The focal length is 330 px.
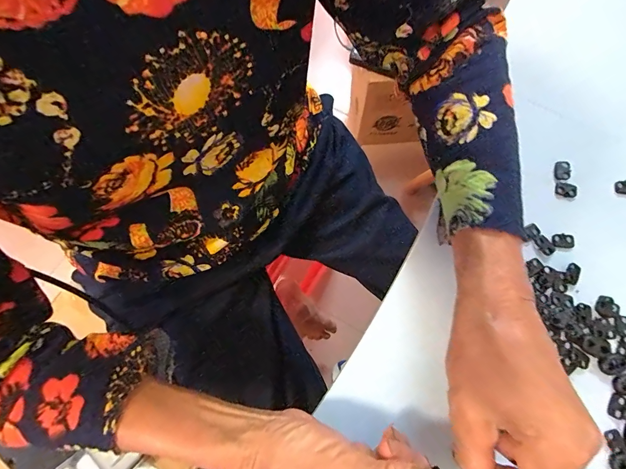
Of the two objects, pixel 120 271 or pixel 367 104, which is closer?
pixel 120 271

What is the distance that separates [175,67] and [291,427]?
0.751 ft

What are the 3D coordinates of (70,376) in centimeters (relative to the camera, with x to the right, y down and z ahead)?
(-17.2, 10.1, 23.7)

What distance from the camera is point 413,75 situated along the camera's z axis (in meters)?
0.26

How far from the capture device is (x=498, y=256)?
0.19 m

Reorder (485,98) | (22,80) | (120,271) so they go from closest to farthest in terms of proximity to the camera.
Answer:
(22,80)
(485,98)
(120,271)

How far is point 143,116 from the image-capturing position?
20.3cm

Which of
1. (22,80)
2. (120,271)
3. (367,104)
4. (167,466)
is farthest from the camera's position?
(367,104)

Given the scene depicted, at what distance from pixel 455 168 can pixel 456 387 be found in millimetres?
140

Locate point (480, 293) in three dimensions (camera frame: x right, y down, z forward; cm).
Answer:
(9.7, 3.4, 18.6)

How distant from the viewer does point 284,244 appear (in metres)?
0.47

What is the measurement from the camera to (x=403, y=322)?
11.02 inches

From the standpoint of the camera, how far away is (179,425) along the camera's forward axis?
22.2 cm

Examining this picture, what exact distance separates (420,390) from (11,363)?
0.30m

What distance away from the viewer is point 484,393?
171 mm

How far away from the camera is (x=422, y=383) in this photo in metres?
0.26

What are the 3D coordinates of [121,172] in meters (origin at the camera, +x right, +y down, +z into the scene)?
(-0.128, -0.041, 0.228)

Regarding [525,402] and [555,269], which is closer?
[525,402]

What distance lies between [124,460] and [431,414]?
40.8 cm

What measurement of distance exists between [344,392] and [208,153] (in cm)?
21.9

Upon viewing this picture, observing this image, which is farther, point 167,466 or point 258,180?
point 167,466

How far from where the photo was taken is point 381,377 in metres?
0.27

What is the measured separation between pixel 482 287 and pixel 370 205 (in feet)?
0.94
